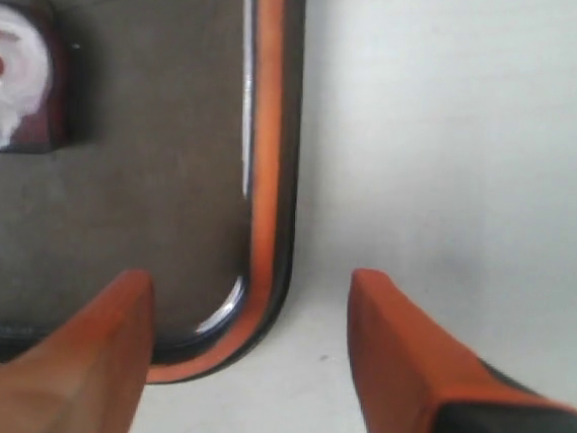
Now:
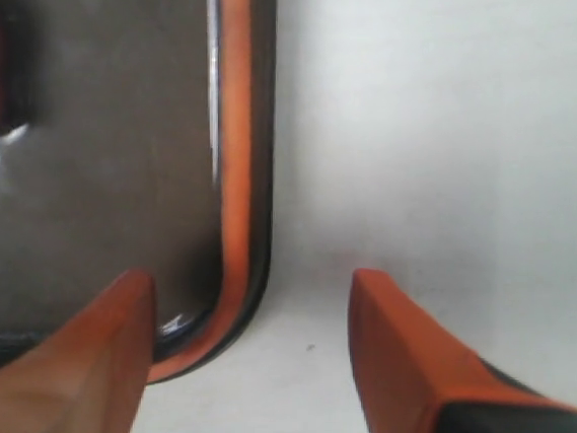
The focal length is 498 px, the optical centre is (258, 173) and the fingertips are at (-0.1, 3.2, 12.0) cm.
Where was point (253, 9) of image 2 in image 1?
[284, 50]
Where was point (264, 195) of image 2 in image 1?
[288, 209]
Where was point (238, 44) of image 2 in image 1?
[271, 79]
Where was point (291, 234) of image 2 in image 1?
[311, 249]
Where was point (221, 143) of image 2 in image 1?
[253, 163]
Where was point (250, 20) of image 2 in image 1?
[282, 61]
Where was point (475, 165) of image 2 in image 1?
[472, 185]
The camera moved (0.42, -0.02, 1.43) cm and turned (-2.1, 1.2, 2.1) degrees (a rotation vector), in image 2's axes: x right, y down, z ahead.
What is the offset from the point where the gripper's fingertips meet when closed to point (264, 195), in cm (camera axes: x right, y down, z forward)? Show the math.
In image 1: (288, 209)
Lens distortion: small
Corrected for the turn = (288, 209) rotated by (2.1, -1.2, -2.1) degrees = (278, 190)
Disparity in x = 278 − 264 = 14 px
Pixels from centre = 278 − 258 = 20 px
Depth = (focal length × move right − pixels from centre × move ahead) / disparity = (498 × 0.42 − 20 × 1.43) / 14 = (209.16 − 28.6) / 14 = 180.56 / 14 = 12.9 cm
Right of the camera = (x − centre x) × depth / focal length = (264 − 258) × 12.9 / 498 = 0.2 cm
Down from the camera = (y − centre y) × depth / focal length = (195 − 173) × 12.9 / 498 = 0.6 cm
Offset = (right, down, depth) − fingertips = (0.2, 0.6, 12.9) − (-0.1, 3.2, 12.0) = (0.3, -2.6, 0.9) cm
Between the fingers? no
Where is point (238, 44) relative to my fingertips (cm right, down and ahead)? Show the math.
In image 1: (271, 79)
Lens distortion: small
Corrected for the turn = (271, 79) rotated by (2.1, -1.2, -2.1) degrees = (257, 60)
Disparity in x = 257 − 238 = 19 px
Pixels from centre = 257 − 258 = -1 px
Depth = (focal length × move right − pixels from centre × move ahead) / disparity = (498 × 0.42 − (-1) × 1.43) / 19 = (209.16 − (-1.43)) / 19 = 210.59 / 19 = 11.1 cm
Right of the camera = (x − centre x) × depth / focal length = (238 − 258) × 11.1 / 498 = -0.4 cm
Down from the camera = (y − centre y) × depth / focal length = (44 − 173) × 11.1 / 498 = -2.9 cm
Offset = (right, down, depth) − fingertips = (-0.4, -2.9, 11.1) − (-0.1, 3.2, 12.0) = (-0.3, -6.1, -0.9) cm
Between the fingers? no
